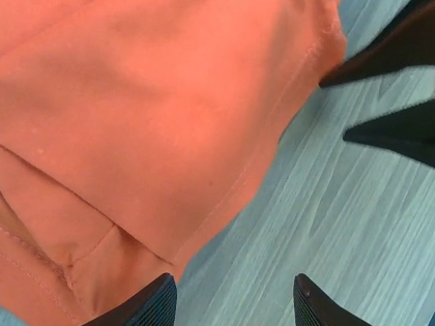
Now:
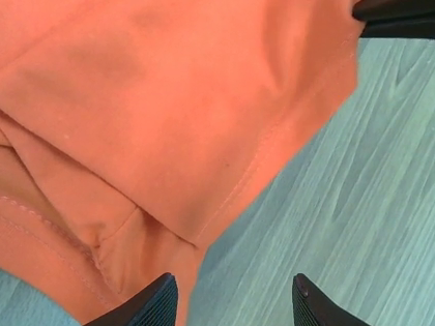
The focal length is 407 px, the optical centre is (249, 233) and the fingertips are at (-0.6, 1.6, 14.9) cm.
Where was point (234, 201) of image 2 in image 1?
[215, 219]
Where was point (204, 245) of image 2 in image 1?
[181, 264]
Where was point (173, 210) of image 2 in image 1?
[152, 228]
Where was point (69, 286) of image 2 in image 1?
[38, 304]
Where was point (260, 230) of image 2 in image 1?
[234, 247]
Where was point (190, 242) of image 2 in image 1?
[167, 261]
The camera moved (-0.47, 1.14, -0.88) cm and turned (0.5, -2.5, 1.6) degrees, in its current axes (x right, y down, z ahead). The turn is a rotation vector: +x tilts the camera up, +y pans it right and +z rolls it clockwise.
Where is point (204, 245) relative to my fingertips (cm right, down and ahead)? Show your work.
In image 1: (181, 264)
Lens distortion: small
Corrected for the turn = (181, 264) rotated by (-0.5, 2.5, -1.6) degrees = (200, 269)
Parallax in y = 269 - 245 = 24 px
Pixels from centre = 269 - 233 = 36 px
Depth = (focal length * move down - pixels from centre * move ahead) / parallax = (407 * 1.14 - 36 * (-0.88)) / 24 = (463.98 - (-31.68)) / 24 = 495.66 / 24 = 20.7 cm
Right of the camera = (x - centre x) * depth / focal length = (204 - 249) * 20.7 / 407 = -2.3 cm
Down from the camera = (y - centre y) * depth / focal length = (245 - 233) * 20.7 / 407 = 0.6 cm
From the fingertips = (right, down, depth) - fingertips = (-2.3, 0.6, 20.7) - (-0.6, 1.6, 14.9) = (-1.7, -1.0, 5.8) cm
Would the fingertips close on that exact spot? no
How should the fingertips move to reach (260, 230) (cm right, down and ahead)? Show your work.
In image 1: (234, 247)
Lens distortion: small
Corrected for the turn = (234, 247) rotated by (-0.5, 2.5, -1.6) degrees = (252, 251)
Parallax in y = 251 - 230 = 21 px
Pixels from centre = 251 - 233 = 18 px
Depth = (focal length * move down - pixels from centre * move ahead) / parallax = (407 * 1.14 - 18 * (-0.88)) / 21 = (463.98 - (-15.84)) / 21 = 479.82 / 21 = 22.8 cm
Right of the camera = (x - centre x) * depth / focal length = (260 - 249) * 22.8 / 407 = 0.6 cm
Down from the camera = (y - centre y) * depth / focal length = (230 - 233) * 22.8 / 407 = -0.2 cm
From the fingertips = (right, down, depth) - fingertips = (0.6, -0.2, 22.8) - (-0.6, 1.6, 14.9) = (1.2, -1.8, 7.9) cm
Would the fingertips close on that exact spot? no
